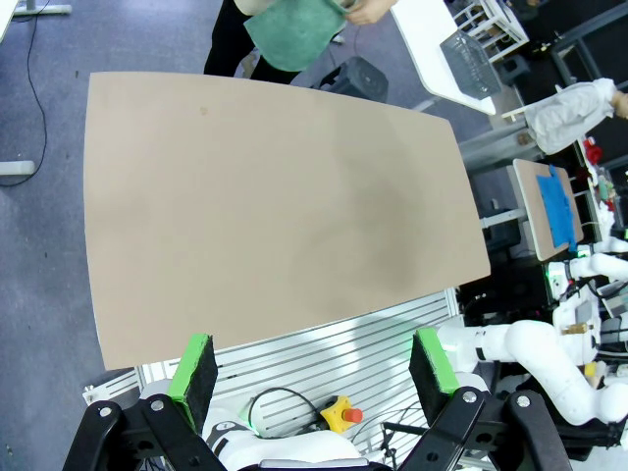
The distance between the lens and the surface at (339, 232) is 83 cm.
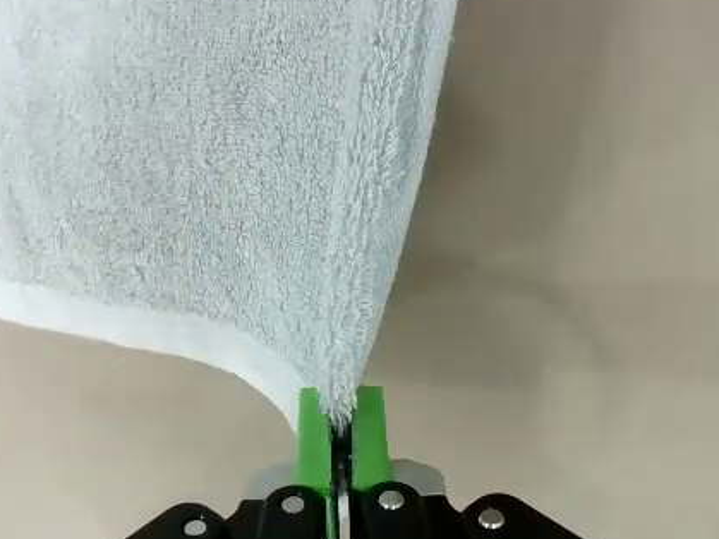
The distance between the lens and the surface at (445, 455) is 21 cm.
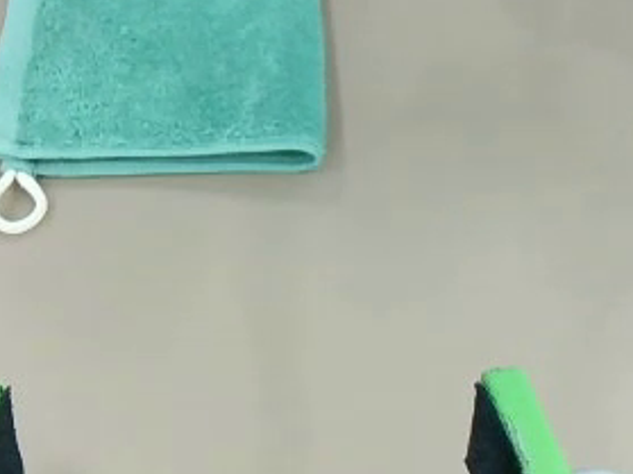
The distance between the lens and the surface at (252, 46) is 43 cm.
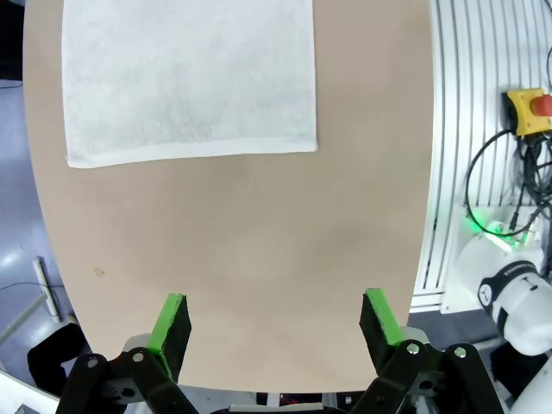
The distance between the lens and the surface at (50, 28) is 32 cm.
